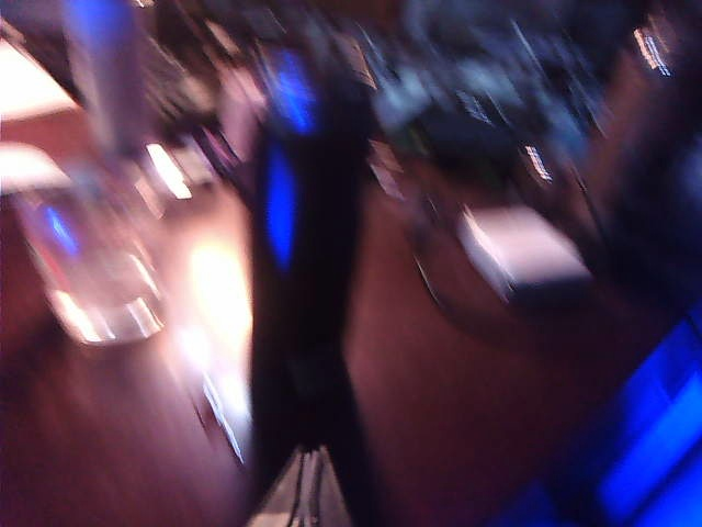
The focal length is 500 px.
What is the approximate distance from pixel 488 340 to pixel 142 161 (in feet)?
1.360

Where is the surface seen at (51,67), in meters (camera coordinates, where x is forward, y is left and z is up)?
(0.837, 0.513, 0.325)

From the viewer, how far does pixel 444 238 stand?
1.629 ft

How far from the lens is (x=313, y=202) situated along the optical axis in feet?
0.792

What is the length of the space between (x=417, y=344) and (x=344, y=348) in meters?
0.056

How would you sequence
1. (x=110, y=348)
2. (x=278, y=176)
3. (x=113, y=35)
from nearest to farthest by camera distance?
1. (x=278, y=176)
2. (x=110, y=348)
3. (x=113, y=35)

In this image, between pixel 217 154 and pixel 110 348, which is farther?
pixel 217 154

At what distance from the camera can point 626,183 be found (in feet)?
1.417

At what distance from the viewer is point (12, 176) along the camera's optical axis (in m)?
0.529

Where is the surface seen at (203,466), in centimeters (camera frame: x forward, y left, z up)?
(26.9, 8.2, -10.9)

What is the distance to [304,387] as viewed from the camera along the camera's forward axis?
0.315 meters

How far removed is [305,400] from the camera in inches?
12.25

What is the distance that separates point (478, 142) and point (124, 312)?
18.69 inches

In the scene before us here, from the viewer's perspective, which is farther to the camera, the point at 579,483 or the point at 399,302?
the point at 399,302

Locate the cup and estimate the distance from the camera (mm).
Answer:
[89, 276], 309 mm

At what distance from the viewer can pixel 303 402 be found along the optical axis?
0.309 meters

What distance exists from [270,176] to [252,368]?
0.481 ft

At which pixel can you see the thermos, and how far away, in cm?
[302, 253], 26.0 cm

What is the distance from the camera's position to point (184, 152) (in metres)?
0.593
